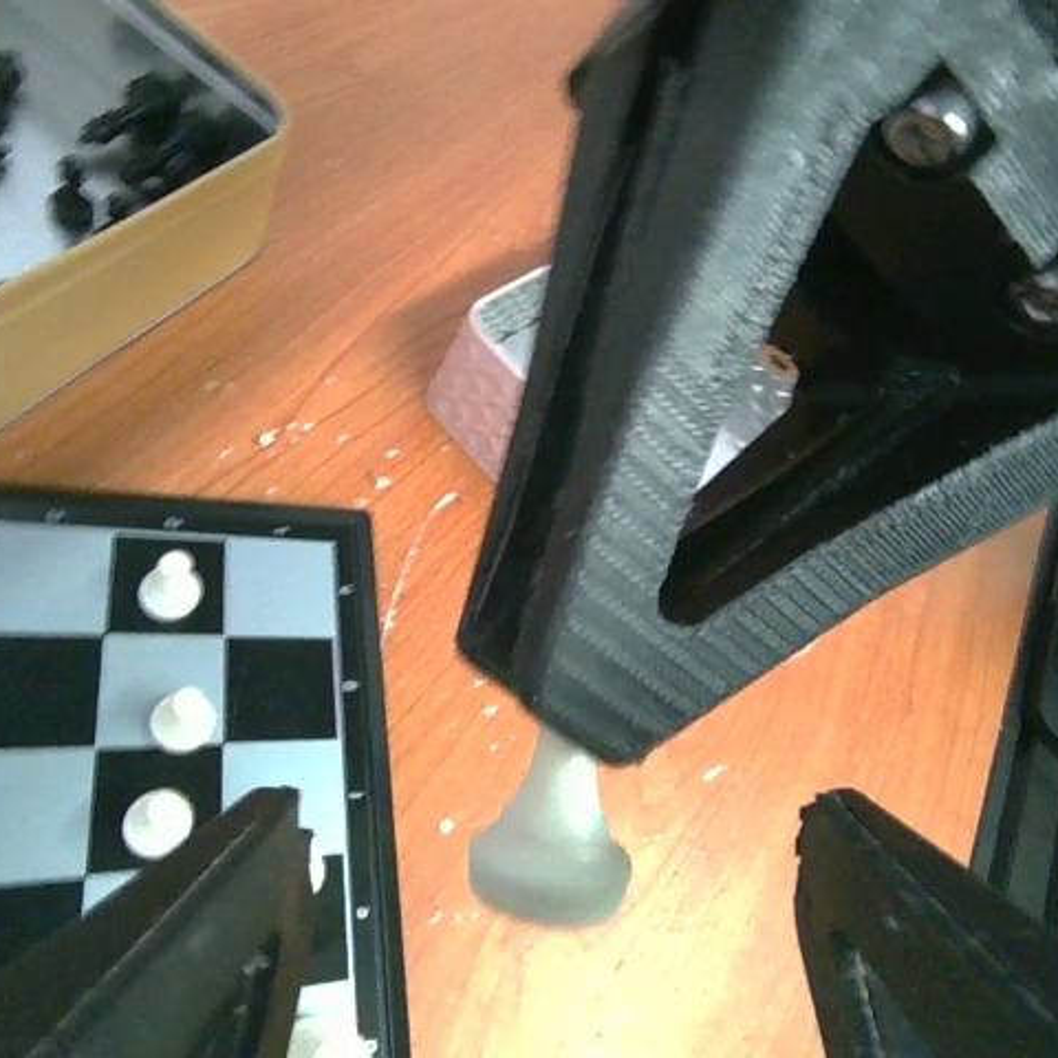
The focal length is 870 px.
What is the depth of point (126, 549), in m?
0.249
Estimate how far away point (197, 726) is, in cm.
23.0
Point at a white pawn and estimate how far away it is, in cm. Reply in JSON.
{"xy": [170, 589], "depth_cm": 23.9}
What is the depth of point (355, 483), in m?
0.311
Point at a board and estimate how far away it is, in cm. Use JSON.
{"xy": [9, 666], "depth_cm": 22.2}
